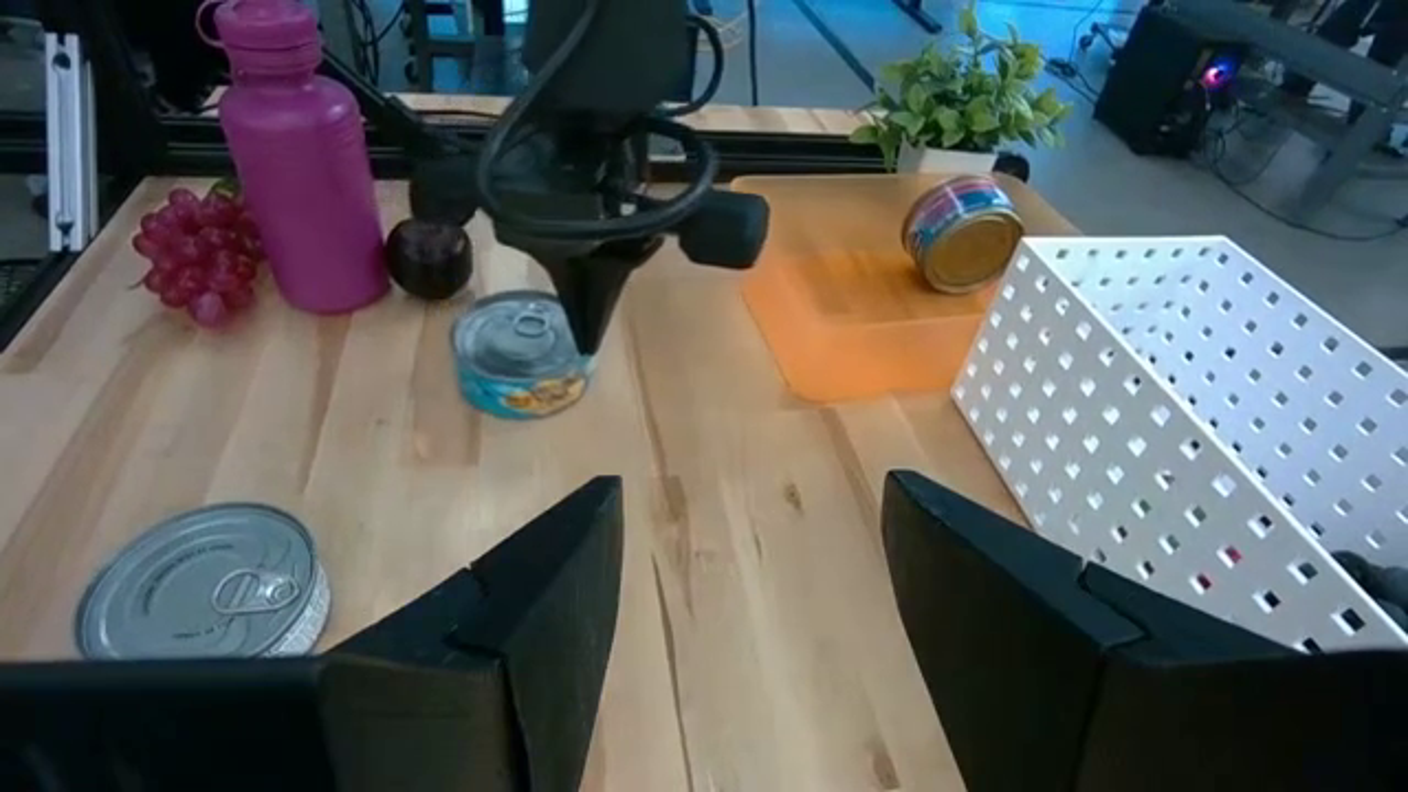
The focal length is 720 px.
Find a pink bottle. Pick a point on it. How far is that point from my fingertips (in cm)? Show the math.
Where the fingertips would meet: at (770, 510), depth ≈ 10.9 cm
Pink bottle: at (291, 117), depth ≈ 39.0 cm
Forward = object depth − fingertip depth = 39.0 − 10.9 = 28.1 cm
Right of the fingertips ≈ -23.5 cm
Down from the fingertips ≈ -16.7 cm
Total distance = √(forward² + right² + down²) = √(28.1² + (-23.5)² + (-16.7)²) = 40.3 cm
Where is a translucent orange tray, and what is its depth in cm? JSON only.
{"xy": [867, 333], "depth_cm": 42.7}
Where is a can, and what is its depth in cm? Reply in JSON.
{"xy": [212, 590], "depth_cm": 29.3}
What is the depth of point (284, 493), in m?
0.366
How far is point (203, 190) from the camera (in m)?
0.566
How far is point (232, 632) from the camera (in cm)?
28.2
